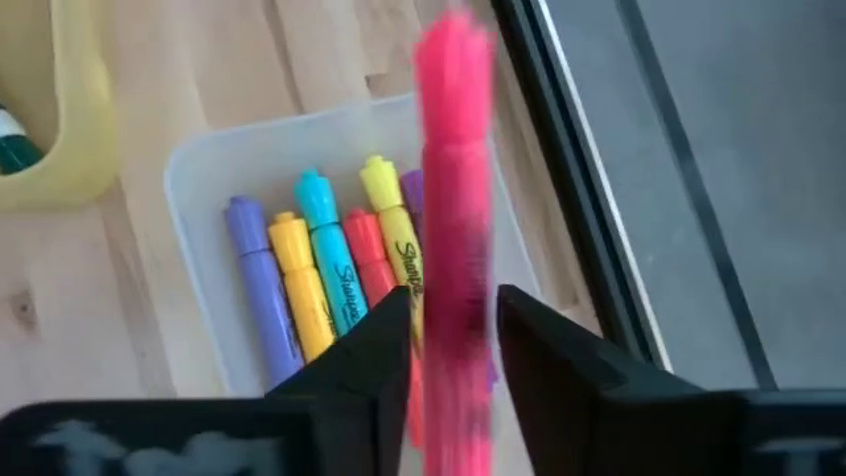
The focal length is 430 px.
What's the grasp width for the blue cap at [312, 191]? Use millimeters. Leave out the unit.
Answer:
17
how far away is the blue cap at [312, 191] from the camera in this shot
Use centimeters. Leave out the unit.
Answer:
21.4
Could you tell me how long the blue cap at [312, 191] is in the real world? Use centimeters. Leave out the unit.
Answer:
2.8
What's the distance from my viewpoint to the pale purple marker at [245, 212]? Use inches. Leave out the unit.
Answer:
8.1
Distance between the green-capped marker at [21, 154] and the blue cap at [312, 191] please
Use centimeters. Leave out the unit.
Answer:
12.4
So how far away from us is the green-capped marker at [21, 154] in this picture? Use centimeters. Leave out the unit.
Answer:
18.5
